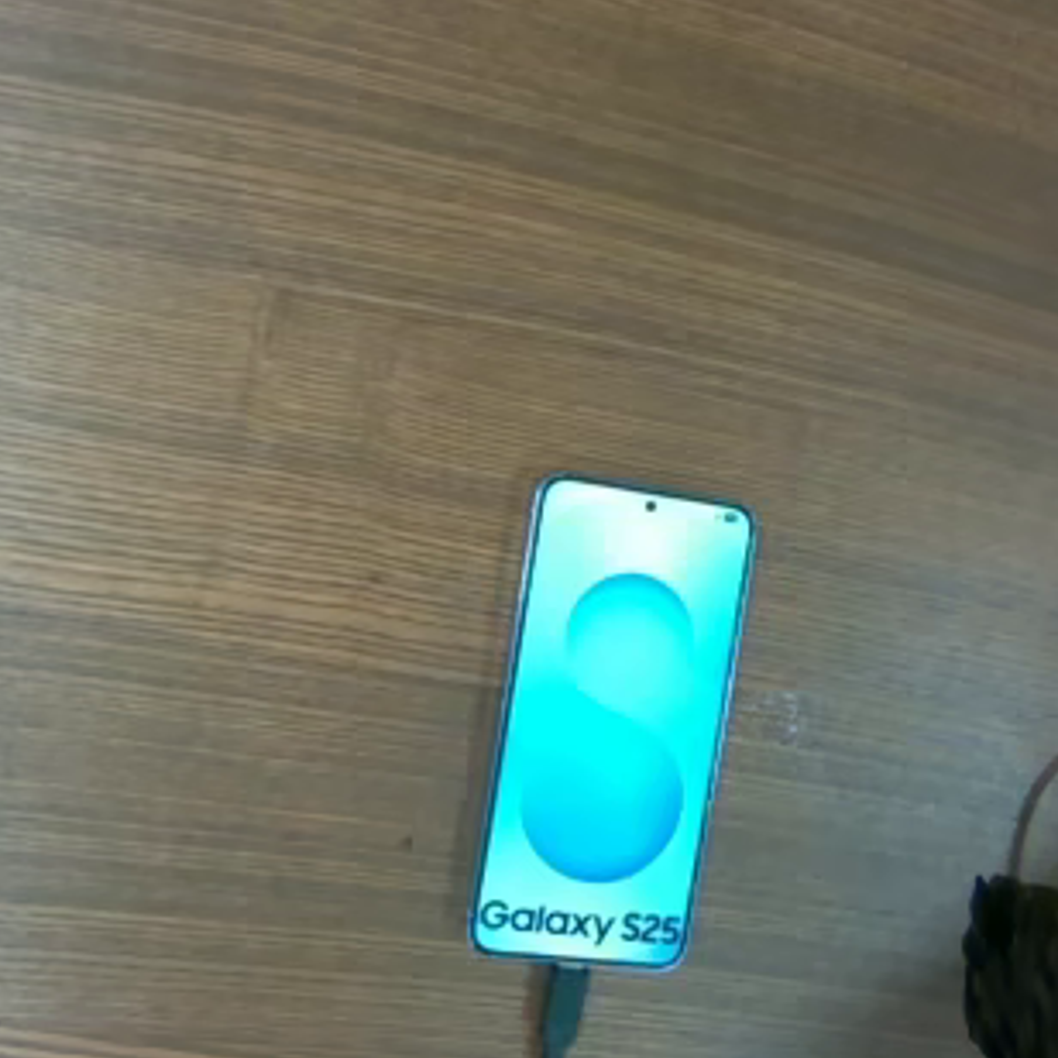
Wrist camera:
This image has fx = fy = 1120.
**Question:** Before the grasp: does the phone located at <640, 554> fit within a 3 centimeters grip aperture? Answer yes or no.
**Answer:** no

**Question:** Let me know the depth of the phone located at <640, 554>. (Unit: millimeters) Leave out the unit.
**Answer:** 339

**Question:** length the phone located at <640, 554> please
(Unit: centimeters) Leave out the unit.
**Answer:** 14.6

